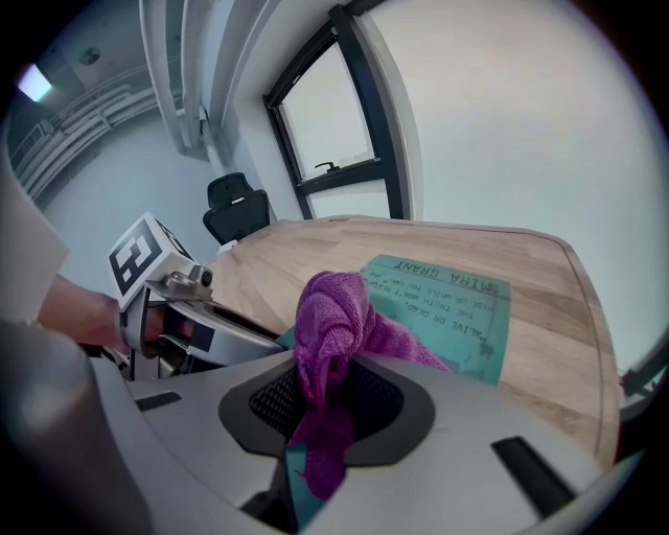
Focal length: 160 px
measured depth of pixel (243,165) - 118 cm.
pixel (419,375) depth estimate - 6 cm.
depth of pixel (250,233) - 114 cm.
lens-to-cloth at (335,319) distance - 9 cm.
extra camera distance pixel (410,252) compared to the book at (452,303) - 15 cm.
closer to camera (pixel (420,281) vs pixel (330,186)) - Pixel (420,281).
pixel (358,296) range from camera - 10 cm.
